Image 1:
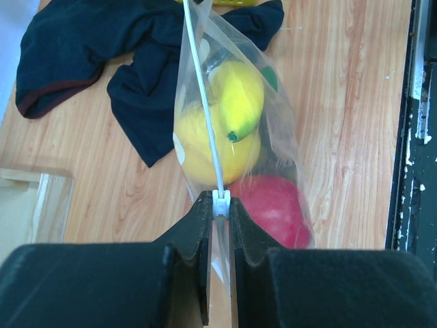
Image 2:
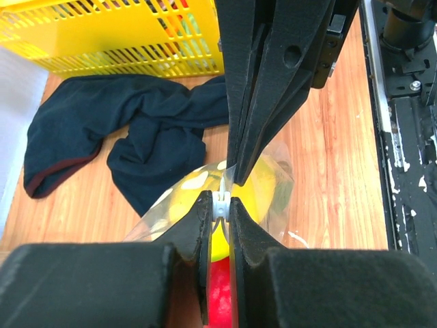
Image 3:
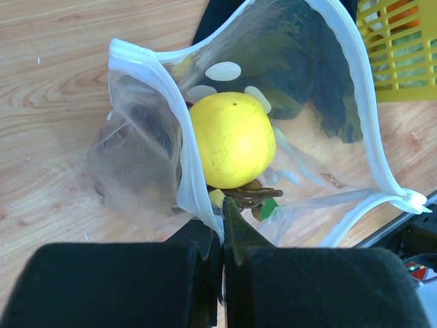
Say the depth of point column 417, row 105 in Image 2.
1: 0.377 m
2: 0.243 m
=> 1
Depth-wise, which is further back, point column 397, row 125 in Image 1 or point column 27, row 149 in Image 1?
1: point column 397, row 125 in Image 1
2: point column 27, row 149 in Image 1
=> 2
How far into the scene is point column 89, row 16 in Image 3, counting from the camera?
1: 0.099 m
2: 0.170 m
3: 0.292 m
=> 3
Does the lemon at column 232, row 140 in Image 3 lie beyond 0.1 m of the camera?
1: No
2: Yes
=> 2
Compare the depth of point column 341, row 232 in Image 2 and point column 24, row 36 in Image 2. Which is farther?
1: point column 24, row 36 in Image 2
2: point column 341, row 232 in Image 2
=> 1
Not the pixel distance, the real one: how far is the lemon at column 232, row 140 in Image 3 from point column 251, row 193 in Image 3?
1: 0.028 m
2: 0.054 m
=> 2
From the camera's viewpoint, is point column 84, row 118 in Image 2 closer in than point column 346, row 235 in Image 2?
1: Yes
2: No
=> 2
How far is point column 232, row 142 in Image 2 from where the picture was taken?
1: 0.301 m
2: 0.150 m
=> 2
